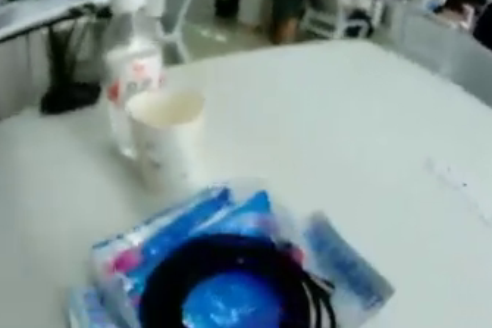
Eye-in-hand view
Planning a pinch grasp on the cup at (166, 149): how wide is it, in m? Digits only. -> 0.060
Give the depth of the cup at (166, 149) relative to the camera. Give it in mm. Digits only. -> 256
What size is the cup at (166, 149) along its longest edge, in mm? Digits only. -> 96
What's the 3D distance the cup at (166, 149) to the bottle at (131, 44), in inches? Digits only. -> 4.2
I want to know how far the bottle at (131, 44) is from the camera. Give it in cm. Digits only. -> 25.7
